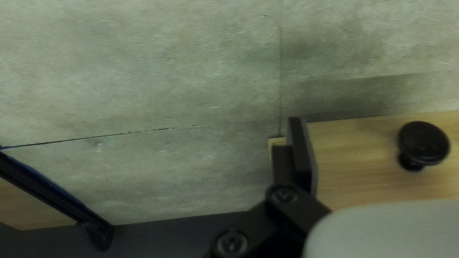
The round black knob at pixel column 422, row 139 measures 1.2 inches across.
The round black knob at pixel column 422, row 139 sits 8.4 inches from the camera.
